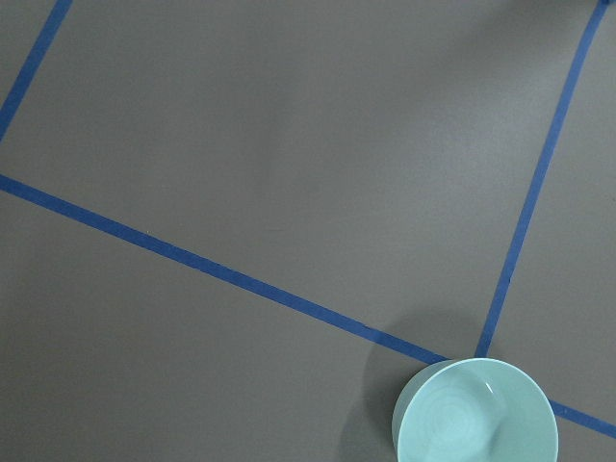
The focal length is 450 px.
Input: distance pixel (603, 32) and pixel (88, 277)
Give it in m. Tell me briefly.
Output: A straight line from pixel (603, 32) to pixel (88, 277) would be 0.471 meters long.
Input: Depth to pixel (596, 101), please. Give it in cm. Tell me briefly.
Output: The camera is separated from pixel (596, 101) by 38.4 centimeters.
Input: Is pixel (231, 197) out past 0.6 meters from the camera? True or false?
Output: false
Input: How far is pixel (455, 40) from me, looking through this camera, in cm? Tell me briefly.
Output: Pixel (455, 40) appears at a camera distance of 36.8 centimeters.
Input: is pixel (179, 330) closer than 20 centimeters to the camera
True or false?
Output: false
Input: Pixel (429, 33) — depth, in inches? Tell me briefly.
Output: In camera coordinates, pixel (429, 33) has a depth of 14.4 inches.
